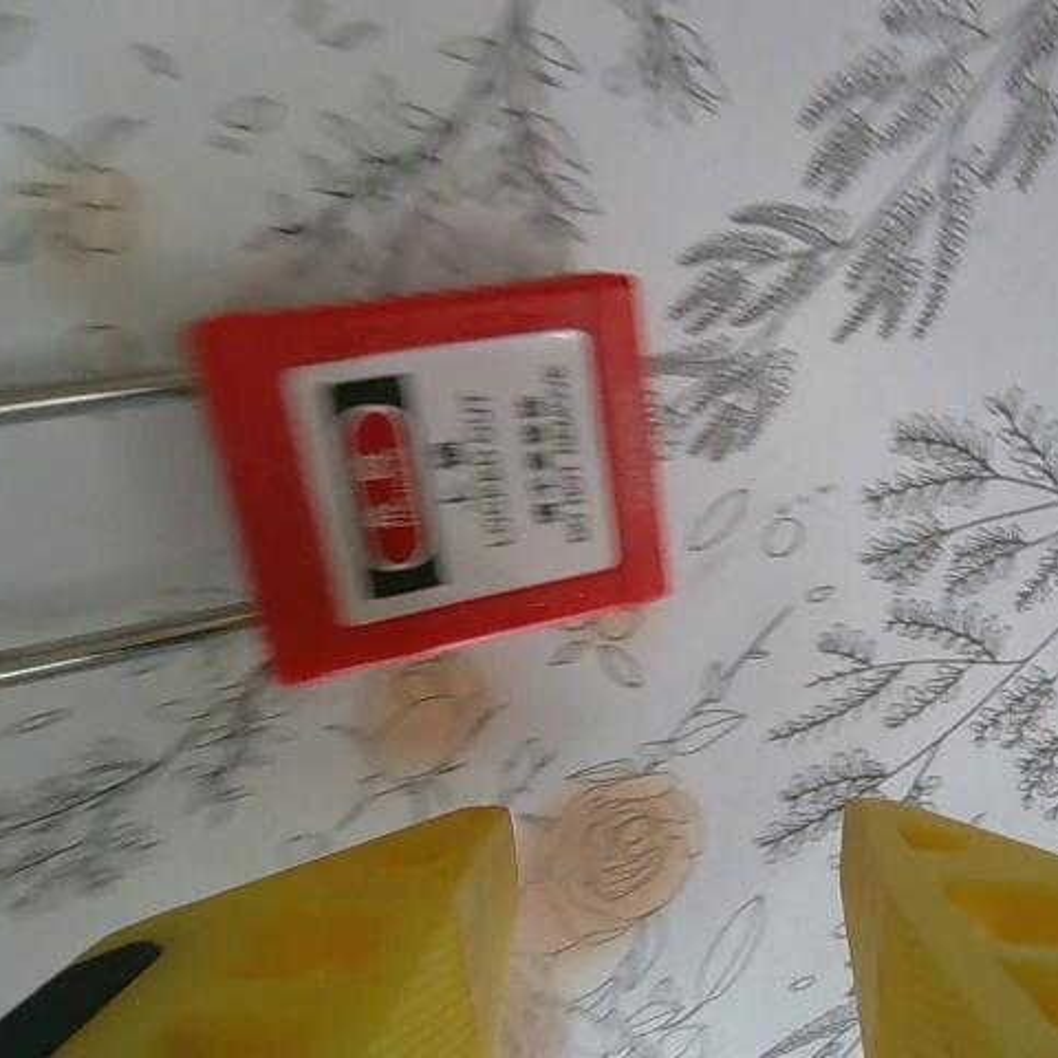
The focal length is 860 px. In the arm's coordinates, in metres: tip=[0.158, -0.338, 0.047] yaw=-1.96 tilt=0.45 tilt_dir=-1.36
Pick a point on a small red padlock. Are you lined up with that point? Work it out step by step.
Small red padlock: at (428, 497)
Where the gripper would land: (586, 725)
Gap right in the picture ≈ -0.022 m
Gap up in the picture ≈ 0.038 m
Picture right, in the arm's axes = (cos(yaw), sin(yaw)) = (cos(-1.96), sin(-1.96)) = (-0.379, -0.925)
Picture up, in the arm's axes = (-sin(yaw), cos(yaw)) = (0.925, -0.379)
Move = gap right · picture right + gap up · picture up = -0.022 · (-0.379, -0.925) + 0.038 · (0.925, -0.379) = (0.043, 0.006) m
New position = tip + move = (0.158, -0.338) + (0.043, 0.006) = (0.201, -0.332) m
Distance to move = √(0.043² + 0.006²) = 0.043 m
Lined up (within 0.02 m)? 0.043 ≥ 0.02, so no
